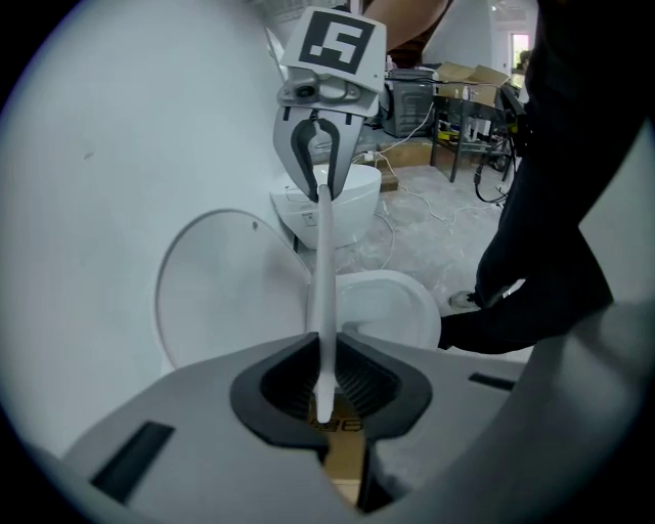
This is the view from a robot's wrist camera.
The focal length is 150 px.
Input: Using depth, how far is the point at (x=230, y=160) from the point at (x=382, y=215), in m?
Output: It comes to 1.091 metres.
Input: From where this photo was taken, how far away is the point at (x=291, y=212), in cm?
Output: It's roughly 85.1 centimetres from the lens.
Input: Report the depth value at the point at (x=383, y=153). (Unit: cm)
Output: 143.8 centimetres or so.
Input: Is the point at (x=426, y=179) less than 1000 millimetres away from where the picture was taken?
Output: no
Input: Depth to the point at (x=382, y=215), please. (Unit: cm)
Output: Maybe 119.2 centimetres.
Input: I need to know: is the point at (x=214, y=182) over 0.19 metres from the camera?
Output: yes
